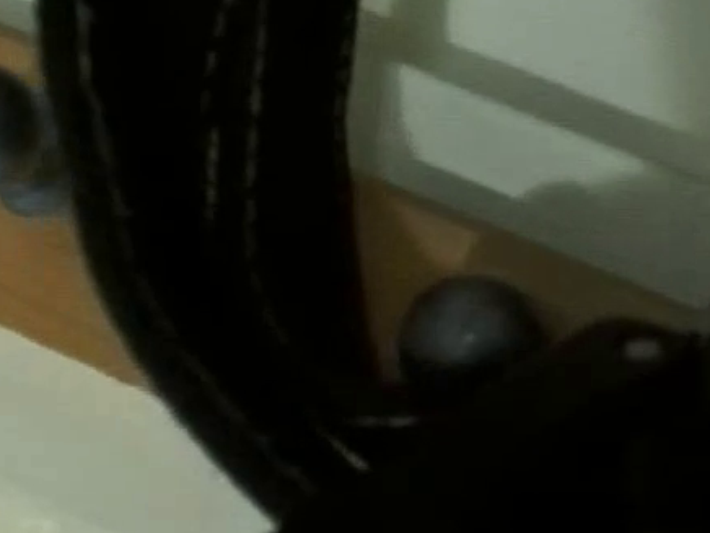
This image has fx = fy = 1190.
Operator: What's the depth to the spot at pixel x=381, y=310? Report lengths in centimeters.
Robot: 18.0
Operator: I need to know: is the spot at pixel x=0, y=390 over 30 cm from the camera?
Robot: nope
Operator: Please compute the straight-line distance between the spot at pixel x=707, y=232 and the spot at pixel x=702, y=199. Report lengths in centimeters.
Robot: 0.6
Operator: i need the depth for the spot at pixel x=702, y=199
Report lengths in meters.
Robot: 0.196
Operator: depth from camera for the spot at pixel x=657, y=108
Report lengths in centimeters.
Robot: 21.7
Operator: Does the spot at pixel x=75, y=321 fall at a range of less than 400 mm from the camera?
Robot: yep
